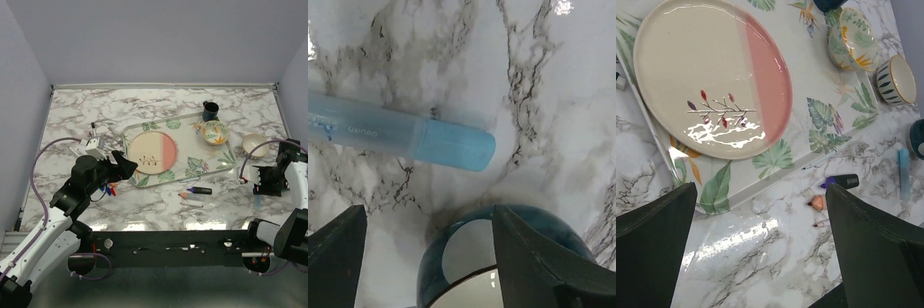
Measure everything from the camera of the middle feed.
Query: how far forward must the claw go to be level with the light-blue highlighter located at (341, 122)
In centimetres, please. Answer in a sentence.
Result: The along-axis distance from the fingertips to the light-blue highlighter located at (341, 122) works out to 4.1 cm.
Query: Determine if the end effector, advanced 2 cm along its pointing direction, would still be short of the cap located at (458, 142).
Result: yep
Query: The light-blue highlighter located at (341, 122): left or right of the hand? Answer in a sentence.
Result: Compared with the jaws, the light-blue highlighter located at (341, 122) is off to the left.
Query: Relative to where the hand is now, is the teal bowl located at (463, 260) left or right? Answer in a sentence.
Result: From the hand's current position, the teal bowl located at (463, 260) is to the right.
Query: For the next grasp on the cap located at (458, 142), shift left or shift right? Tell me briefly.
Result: The cap located at (458, 142) lies to the gripper's right.
